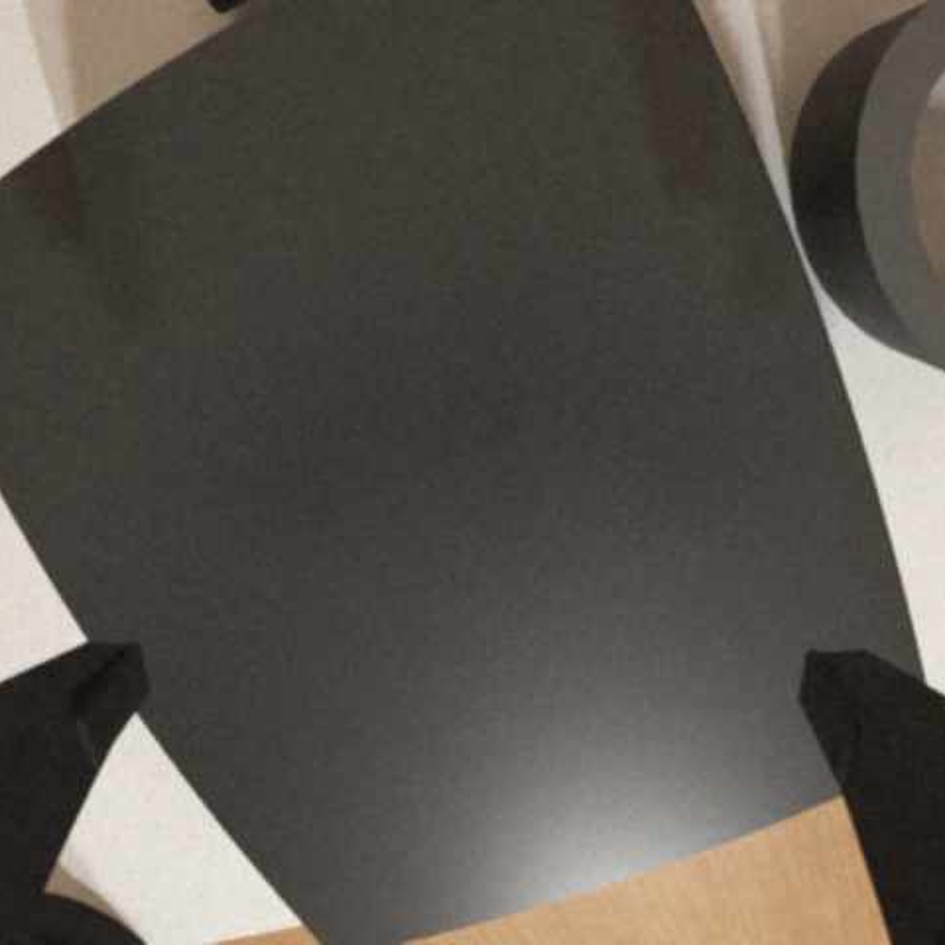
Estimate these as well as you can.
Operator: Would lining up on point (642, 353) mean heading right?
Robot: Yes
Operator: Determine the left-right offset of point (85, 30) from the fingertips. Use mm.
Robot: Something like 120 millimeters left.
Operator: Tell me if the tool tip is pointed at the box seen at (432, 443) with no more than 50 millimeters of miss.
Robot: Yes
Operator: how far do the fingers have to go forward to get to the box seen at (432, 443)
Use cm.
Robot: 3.6 centimeters or so.
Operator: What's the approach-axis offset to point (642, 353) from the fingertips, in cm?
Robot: 3.7 centimeters forward.
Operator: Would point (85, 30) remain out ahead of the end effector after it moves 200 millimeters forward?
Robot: No
